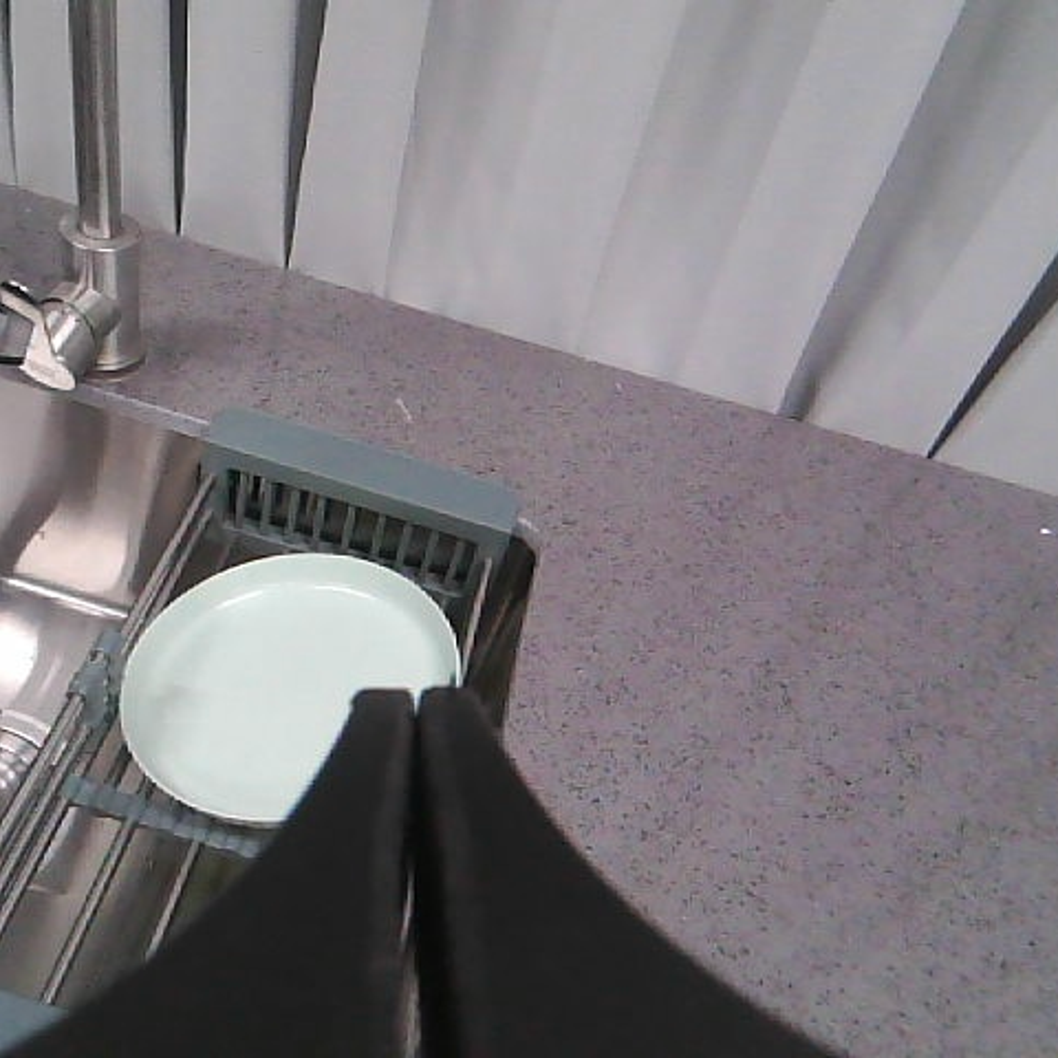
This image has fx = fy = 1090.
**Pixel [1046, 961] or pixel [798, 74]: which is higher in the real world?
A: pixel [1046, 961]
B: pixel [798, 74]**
B

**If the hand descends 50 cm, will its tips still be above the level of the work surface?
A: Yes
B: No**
B

